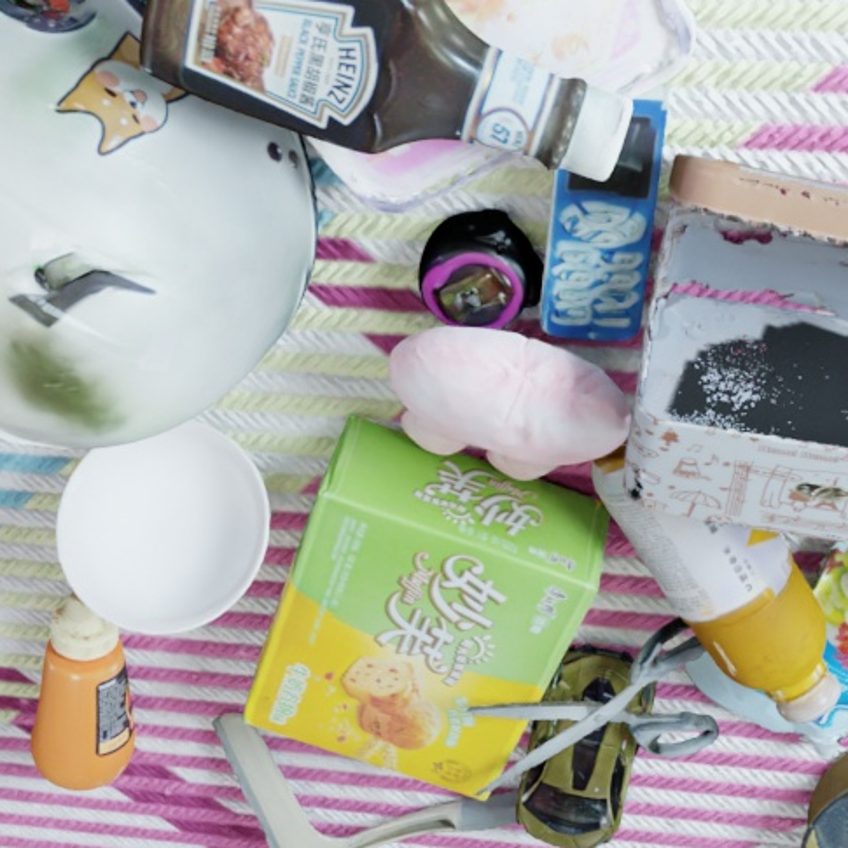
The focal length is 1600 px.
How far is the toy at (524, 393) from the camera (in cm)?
79.4
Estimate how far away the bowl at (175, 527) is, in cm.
89.6
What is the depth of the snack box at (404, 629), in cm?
91.5
